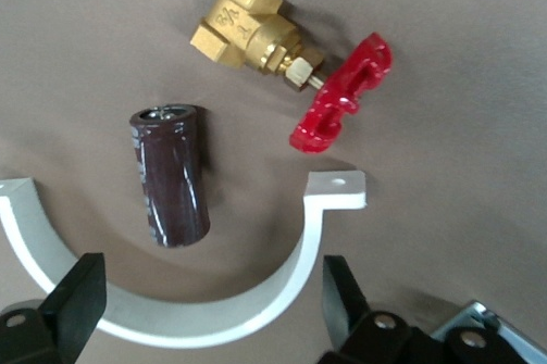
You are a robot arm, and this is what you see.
If the red handle were moved slightly leftward in the frame, would it get farther from the electrolytic capacitor in the image? -> No
Someone behind the camera is looking at the electrolytic capacitor. Which way should they turn their head to see the red handle, right or left? -> Right
If this photo were rotated 180 degrees, which would then sit nearer the bottom edge, the electrolytic capacitor or the red handle? -> The red handle
